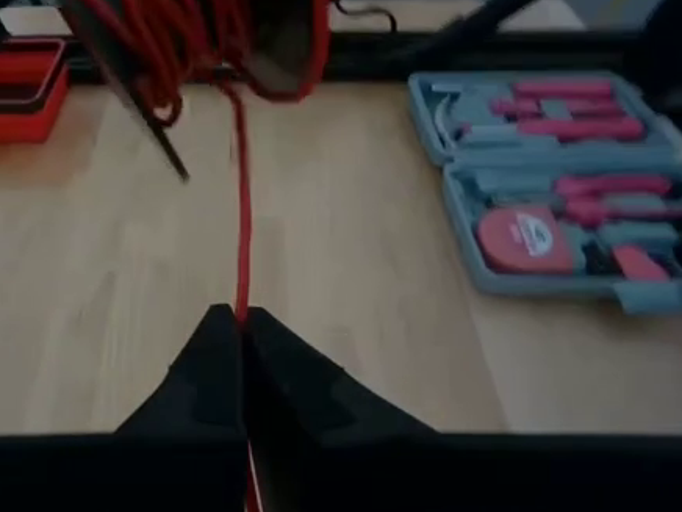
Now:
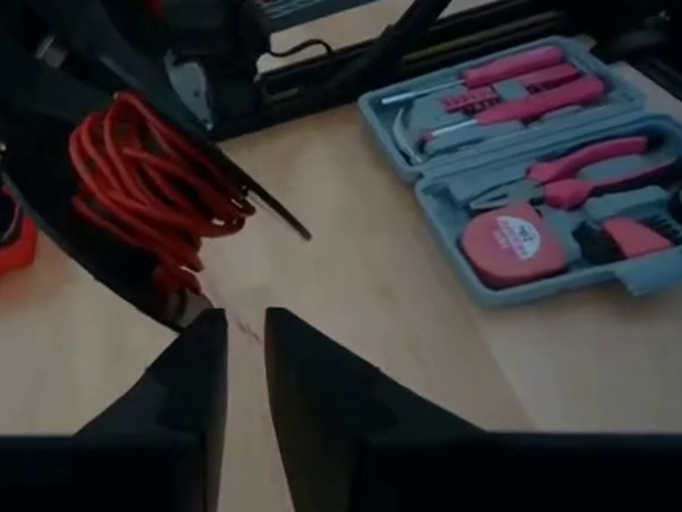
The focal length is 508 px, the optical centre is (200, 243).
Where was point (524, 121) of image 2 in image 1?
[561, 140]
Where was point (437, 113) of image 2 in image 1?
[480, 111]
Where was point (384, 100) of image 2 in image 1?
[432, 86]
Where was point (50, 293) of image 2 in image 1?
[56, 174]
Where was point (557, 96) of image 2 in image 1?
[598, 126]
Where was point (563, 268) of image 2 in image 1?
[567, 272]
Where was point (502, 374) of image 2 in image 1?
[483, 354]
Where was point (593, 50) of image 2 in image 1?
[642, 97]
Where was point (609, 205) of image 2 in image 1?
[621, 233]
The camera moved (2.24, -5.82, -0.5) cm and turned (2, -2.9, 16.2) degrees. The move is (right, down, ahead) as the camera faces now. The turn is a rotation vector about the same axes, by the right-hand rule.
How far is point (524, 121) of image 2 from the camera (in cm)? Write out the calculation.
In image 1: (561, 140)
Lens distortion: small
With the camera's turn undone = (561, 140) rotated by (-2, 2.9, -16.2) degrees = (554, 52)
Disparity in y = 52 - 121 = -69 px
Pixels from centre = 52 - 243 = -191 px
Depth = (focal length * move down - pixels from centre * move ahead) / disparity = (508 * (-5.82) - (-191) * (-0.5)) / (-69) = (-2956.56 - 95.5) / (-69) = -3052.06 / (-69) = 44.2 cm
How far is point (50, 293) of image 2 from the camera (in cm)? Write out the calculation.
In image 1: (56, 174)
Lens distortion: small
With the camera's turn undone = (56, 174) rotated by (-2, 2.9, -16.2) degrees = (73, 231)
Disparity in y = 231 - 293 = -62 px
Pixels from centre = 231 - 243 = -12 px
Depth = (focal length * move down - pixels from centre * move ahead) / disparity = (508 * (-5.82) - (-12) * (-0.5)) / (-62) = (-2956.56 - 6) / (-62) = -2962.56 / (-62) = 47.8 cm
